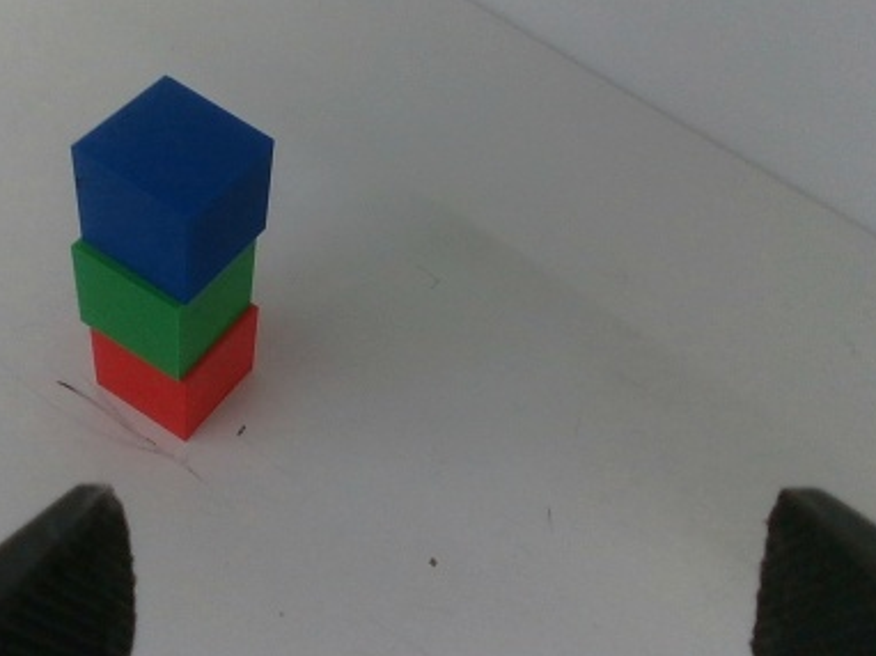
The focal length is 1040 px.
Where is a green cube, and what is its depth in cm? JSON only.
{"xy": [168, 329], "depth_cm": 40.0}
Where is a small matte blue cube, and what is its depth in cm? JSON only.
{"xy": [173, 164], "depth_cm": 35.7}
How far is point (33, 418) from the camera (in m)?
0.47
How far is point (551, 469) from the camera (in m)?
0.49
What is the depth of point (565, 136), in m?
0.62
